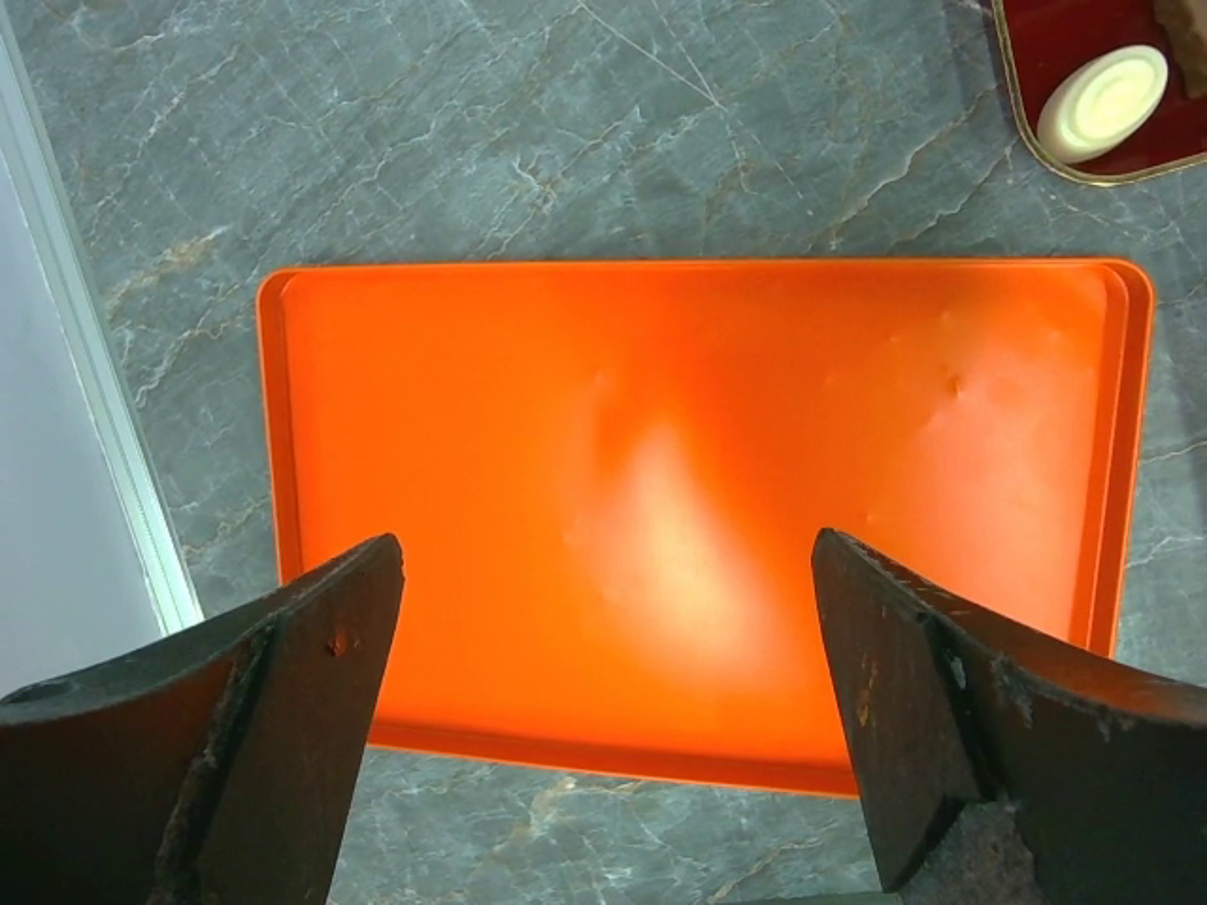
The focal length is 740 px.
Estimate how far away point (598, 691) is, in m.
0.308
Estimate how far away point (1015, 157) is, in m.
0.249
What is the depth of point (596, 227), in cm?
27.7
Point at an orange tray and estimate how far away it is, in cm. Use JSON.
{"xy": [606, 453], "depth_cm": 29.0}
